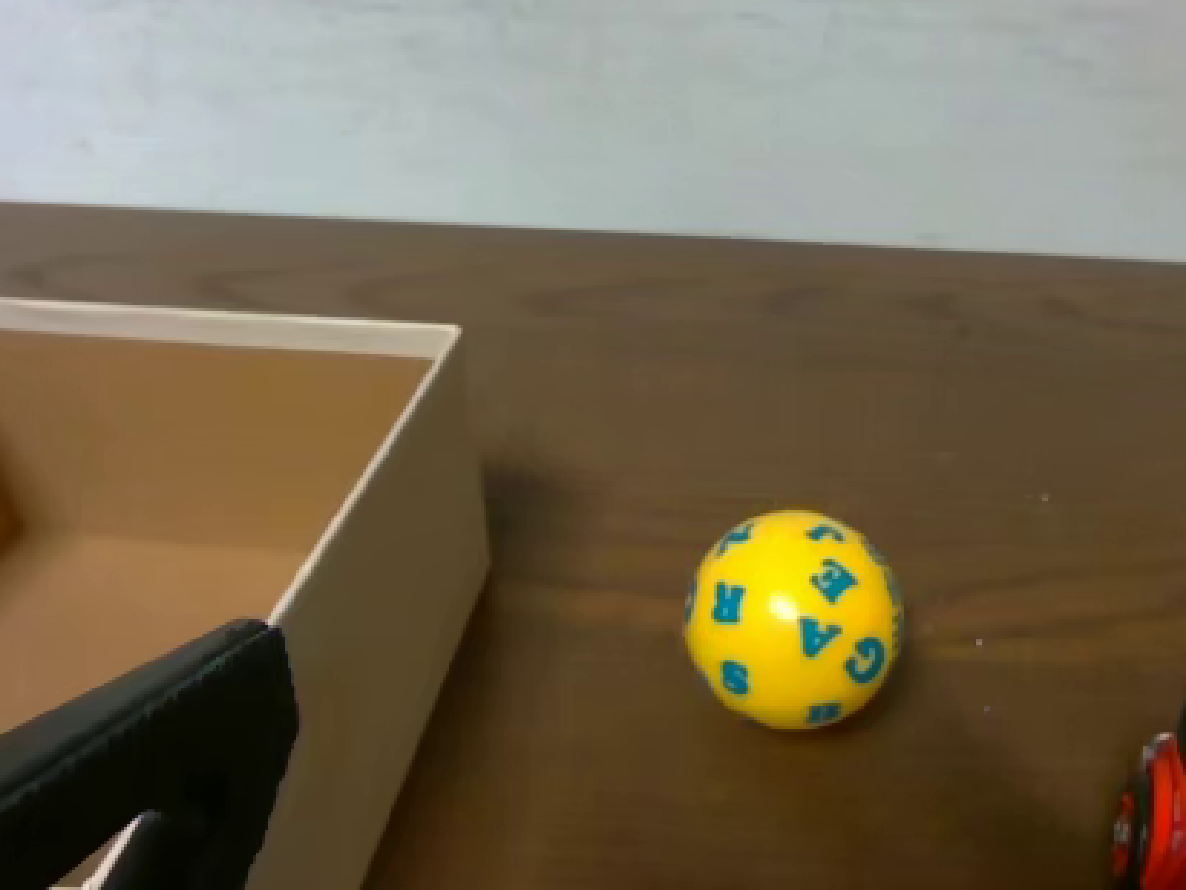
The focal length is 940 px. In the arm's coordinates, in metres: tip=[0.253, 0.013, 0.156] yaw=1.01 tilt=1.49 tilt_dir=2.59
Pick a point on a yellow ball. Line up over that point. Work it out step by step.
Yellow ball: at (793, 600)
Spot straight below the gripper: below the image
Error right in the image ~ 0.017 m
Error up in the image ~ 0.130 m
Image right, in the arm's axes = (cos(yaw), sin(yaw)) = (cos(1.01), sin(1.01)) = (0.532, 0.847)
Image up, in the arm's axes = (-sin(yaw), cos(yaw)) = (-0.847, 0.532)
Move = error right * image right + error up * image up = 0.017 * (0.532, 0.847) + 0.130 * (-0.847, 0.532) = (-0.101, 0.084) m
Target = tip + move = (0.253, 0.013) + (-0.101, 0.084) = (0.152, 0.097) m
Distance to move = sqrt((-0.101)**2 + 0.084**2) = 0.131 m
Already lined up (within 0.02 m)? 0.131 >= 0.02, so no
